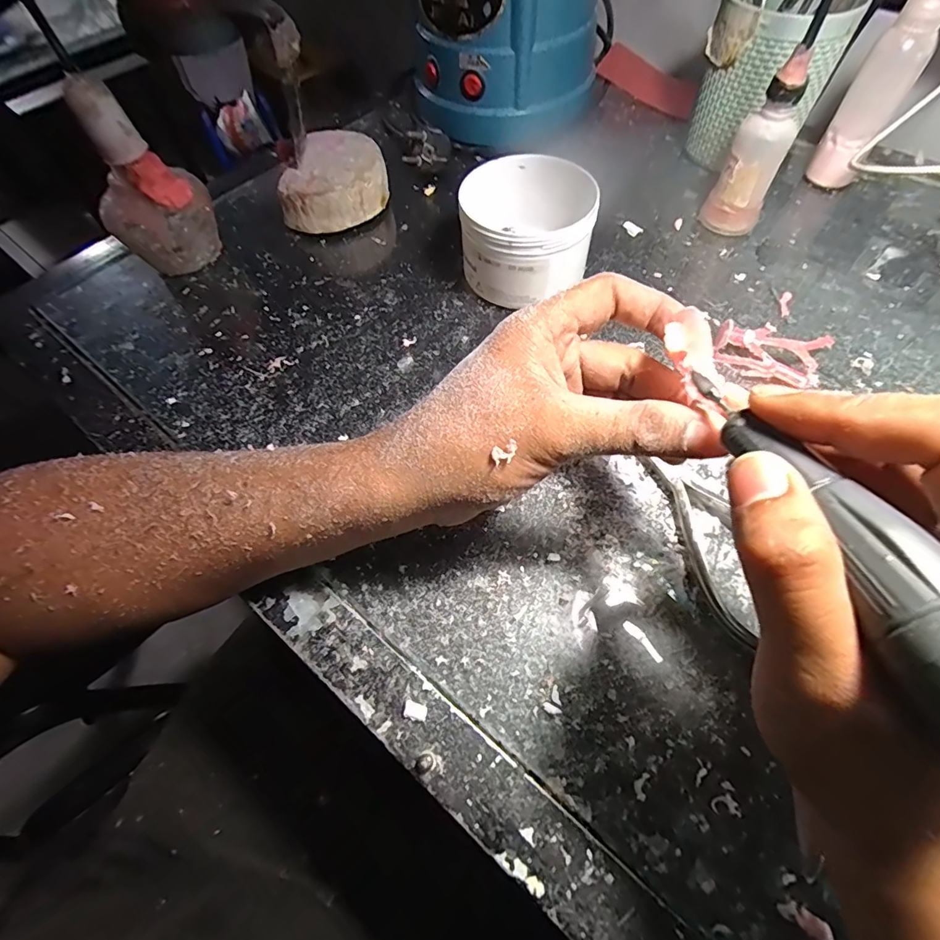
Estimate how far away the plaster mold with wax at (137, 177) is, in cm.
33.9
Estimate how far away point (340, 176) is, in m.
0.379
